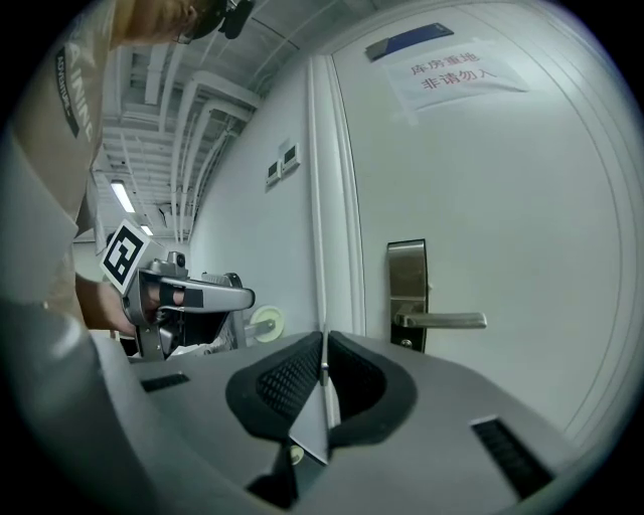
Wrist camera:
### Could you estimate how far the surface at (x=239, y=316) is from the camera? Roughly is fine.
approximately 0.35 meters

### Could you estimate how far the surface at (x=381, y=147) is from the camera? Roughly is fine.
approximately 0.28 meters

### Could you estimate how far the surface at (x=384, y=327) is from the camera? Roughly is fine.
approximately 0.29 meters

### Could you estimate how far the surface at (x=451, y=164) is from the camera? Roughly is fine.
approximately 0.20 meters

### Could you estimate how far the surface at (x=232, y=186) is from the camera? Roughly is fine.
approximately 0.94 meters

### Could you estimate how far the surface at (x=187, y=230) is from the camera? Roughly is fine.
approximately 3.27 meters

